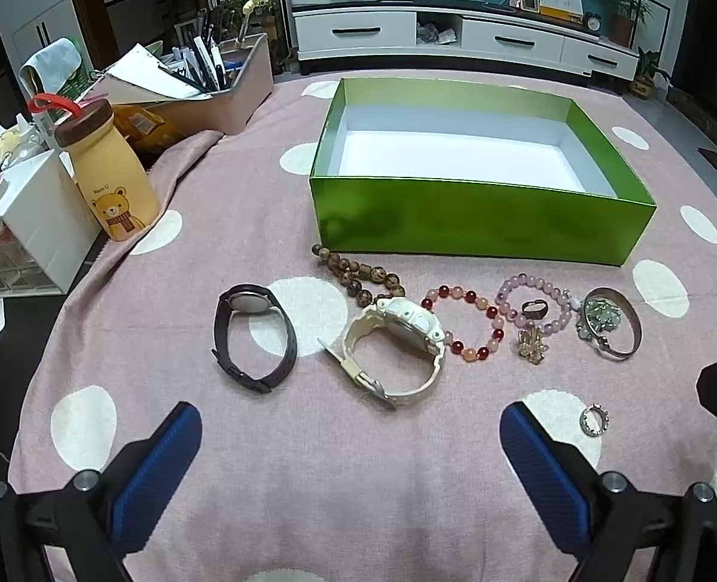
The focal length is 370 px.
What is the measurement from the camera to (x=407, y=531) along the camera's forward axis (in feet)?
0.554

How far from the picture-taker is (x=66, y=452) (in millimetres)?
187

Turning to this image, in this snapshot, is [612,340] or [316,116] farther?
[316,116]

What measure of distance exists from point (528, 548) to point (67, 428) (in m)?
0.324

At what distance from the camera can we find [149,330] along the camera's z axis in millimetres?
255

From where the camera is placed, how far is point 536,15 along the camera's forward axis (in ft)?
4.714

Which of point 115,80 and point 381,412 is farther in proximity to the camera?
point 115,80

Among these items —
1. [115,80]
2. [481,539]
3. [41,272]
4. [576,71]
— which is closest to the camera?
[481,539]

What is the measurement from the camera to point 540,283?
0.262 meters

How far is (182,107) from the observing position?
377 mm

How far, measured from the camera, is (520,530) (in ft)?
0.531

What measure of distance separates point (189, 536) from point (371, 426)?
5.24 inches

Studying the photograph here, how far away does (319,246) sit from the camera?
0.269m

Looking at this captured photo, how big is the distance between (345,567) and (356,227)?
22.7 cm

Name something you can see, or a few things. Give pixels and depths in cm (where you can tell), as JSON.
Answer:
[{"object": "small sparkly ring", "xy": [595, 419]}, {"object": "black watch", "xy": [253, 339], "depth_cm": 24.9}, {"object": "bear bottle", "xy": [110, 171], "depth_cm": 27.3}, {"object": "lilac bead bracelet", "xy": [535, 303]}, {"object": "TV cabinet", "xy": [468, 34], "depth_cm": 148.2}, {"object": "pen holder", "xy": [224, 81], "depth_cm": 41.2}]

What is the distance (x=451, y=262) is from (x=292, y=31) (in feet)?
5.921

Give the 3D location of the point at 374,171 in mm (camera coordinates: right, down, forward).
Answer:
(17, -122, 359)

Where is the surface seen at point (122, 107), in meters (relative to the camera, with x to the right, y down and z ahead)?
(-0.270, -0.214, 0.321)
